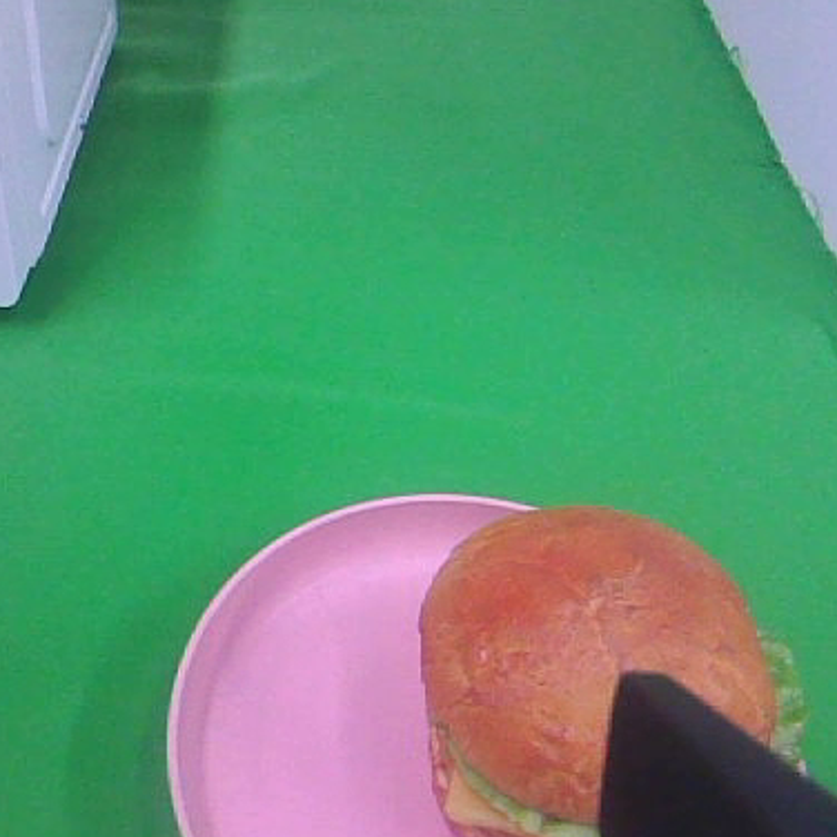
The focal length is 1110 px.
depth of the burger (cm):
30.8
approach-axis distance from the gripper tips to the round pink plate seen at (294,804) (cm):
20.1
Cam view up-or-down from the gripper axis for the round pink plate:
down
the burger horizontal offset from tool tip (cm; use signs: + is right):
8.3
